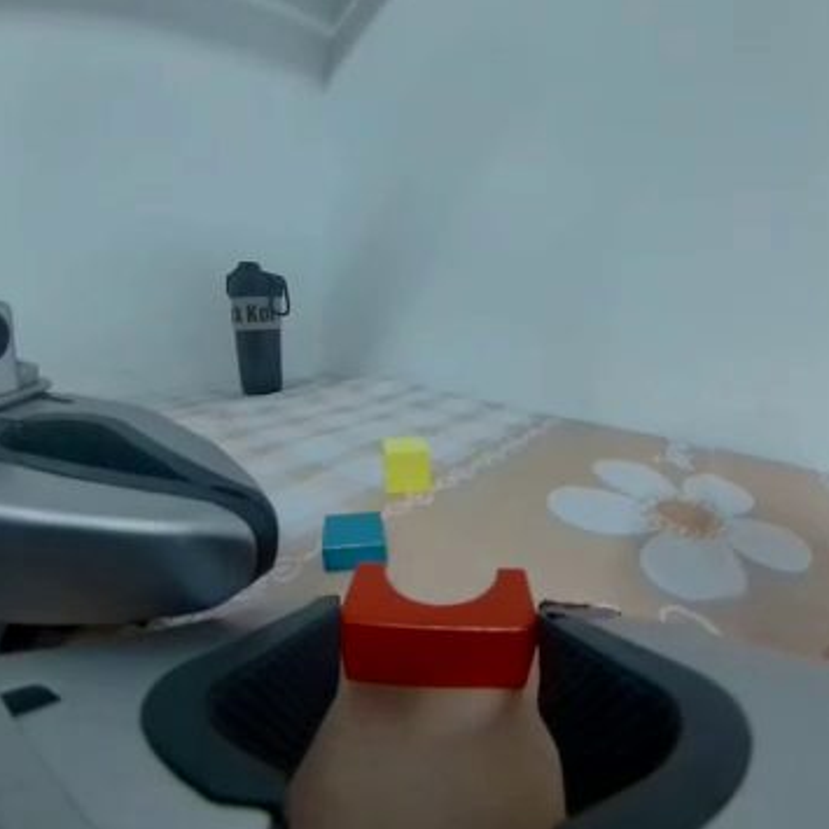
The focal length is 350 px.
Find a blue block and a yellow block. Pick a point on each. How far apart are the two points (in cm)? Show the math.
Blue block: at (353, 540), depth ≈ 16.3 cm
Yellow block: at (407, 461), depth ≈ 23.4 cm
Offset in the image plane ≈ 3.8 cm
Depth offset = 23.4 - 16.3 = 7.1 cm
Straight-line distance = √(offset in the image plane² + depth offset²) = √(3.8² + 7.1²) = 8.1 cm
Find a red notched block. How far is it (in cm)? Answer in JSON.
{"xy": [437, 627], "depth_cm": 10.6}
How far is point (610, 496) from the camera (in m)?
0.24
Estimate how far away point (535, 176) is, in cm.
39.6
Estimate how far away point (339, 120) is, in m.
0.58
